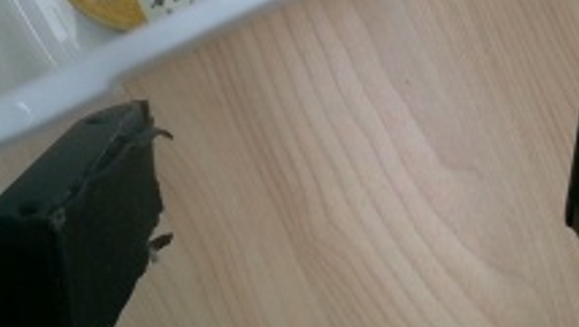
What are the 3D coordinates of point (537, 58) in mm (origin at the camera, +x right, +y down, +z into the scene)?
(105, -45, 241)

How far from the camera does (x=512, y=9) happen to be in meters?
0.24

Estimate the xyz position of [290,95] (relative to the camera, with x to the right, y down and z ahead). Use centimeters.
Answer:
(0.1, -2.7, 23.4)

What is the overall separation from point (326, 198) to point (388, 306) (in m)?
0.05

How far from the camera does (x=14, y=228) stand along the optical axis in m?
0.07

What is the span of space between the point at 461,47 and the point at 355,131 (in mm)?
56

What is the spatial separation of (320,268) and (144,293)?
0.07 metres

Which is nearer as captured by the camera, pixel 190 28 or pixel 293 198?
pixel 190 28

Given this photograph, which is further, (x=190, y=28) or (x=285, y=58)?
(x=285, y=58)

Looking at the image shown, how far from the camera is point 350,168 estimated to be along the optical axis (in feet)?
0.79

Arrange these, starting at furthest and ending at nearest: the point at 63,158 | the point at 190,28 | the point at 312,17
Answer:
the point at 312,17 > the point at 190,28 > the point at 63,158

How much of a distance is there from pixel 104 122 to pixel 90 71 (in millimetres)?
11

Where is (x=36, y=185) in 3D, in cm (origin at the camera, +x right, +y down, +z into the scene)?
(-3.1, 0.2, 7.4)

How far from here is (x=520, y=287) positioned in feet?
0.83

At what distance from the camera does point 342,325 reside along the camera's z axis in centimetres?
24.9

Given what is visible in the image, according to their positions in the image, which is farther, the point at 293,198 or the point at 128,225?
the point at 293,198

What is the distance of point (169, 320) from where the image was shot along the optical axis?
9.52 inches

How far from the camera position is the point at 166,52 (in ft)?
0.36

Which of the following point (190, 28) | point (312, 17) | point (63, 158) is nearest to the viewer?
point (63, 158)

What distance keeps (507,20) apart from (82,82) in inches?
7.73

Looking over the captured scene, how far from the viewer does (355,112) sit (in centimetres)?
23.7

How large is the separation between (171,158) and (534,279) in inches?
6.35

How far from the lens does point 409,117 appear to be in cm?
24.0
